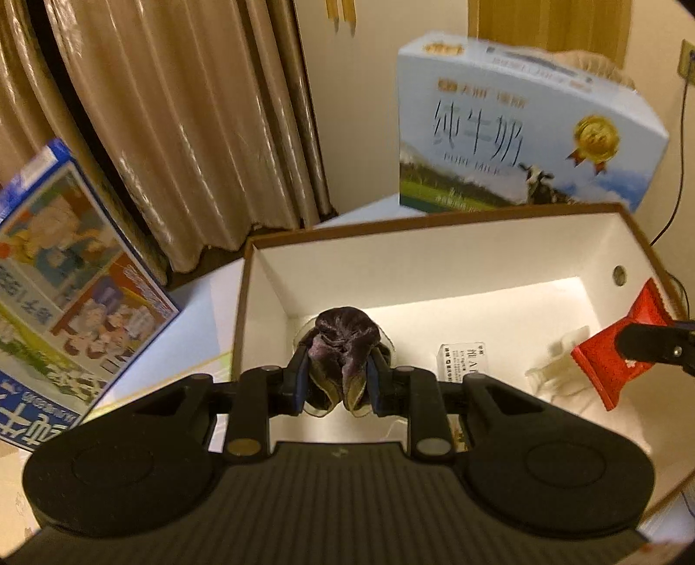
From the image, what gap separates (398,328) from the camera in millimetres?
306

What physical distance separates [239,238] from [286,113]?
2.073 feet

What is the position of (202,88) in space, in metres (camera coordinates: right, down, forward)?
(-0.493, -0.672, 0.951)

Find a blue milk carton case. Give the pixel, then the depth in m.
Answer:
(521, 131), 0.247 m

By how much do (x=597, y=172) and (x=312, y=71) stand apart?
95.9cm

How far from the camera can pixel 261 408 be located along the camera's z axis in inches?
3.03

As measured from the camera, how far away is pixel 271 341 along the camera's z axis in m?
0.25

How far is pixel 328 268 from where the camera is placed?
0.875 ft

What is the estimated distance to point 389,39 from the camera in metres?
0.46

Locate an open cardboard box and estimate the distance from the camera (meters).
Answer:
[455,265], 0.273 meters

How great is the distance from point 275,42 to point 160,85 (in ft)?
1.35

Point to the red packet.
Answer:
(613, 355)

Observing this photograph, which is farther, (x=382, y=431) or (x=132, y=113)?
(x=132, y=113)

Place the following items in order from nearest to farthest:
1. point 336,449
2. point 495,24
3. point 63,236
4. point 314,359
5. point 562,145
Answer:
point 336,449, point 314,359, point 63,236, point 562,145, point 495,24

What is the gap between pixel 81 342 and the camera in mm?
239

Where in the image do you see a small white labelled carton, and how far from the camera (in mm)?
(464, 361), 250 mm

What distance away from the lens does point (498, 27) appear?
0.930 feet

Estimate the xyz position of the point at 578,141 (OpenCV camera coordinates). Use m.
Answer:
(0.216, -0.122, 0.216)

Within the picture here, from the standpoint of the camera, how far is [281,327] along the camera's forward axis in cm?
29.3

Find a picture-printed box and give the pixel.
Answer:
(65, 278)

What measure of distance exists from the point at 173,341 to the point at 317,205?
118.7cm

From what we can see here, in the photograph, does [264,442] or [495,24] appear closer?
[264,442]

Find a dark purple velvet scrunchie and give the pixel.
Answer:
(343, 343)
